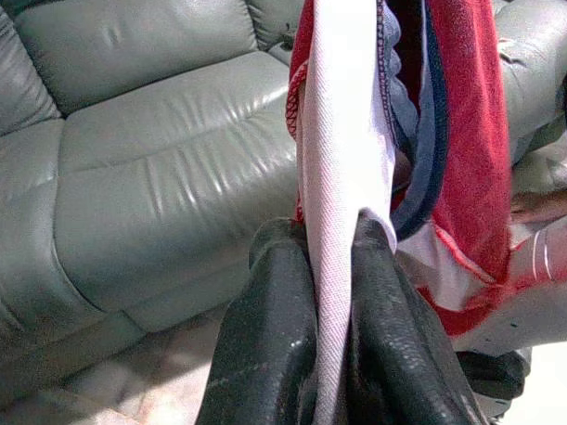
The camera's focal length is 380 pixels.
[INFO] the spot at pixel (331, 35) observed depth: 7.2 cm.
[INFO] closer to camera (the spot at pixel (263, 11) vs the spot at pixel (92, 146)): The spot at pixel (92, 146).
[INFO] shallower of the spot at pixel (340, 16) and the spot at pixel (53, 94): The spot at pixel (340, 16).
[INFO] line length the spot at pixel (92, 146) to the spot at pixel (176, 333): 43.4 cm.
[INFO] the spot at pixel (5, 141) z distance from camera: 78.1 cm.
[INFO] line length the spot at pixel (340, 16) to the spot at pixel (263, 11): 97.5 cm.
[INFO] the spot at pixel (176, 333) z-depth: 84.5 cm.
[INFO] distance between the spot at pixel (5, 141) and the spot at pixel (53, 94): 14.9 cm.
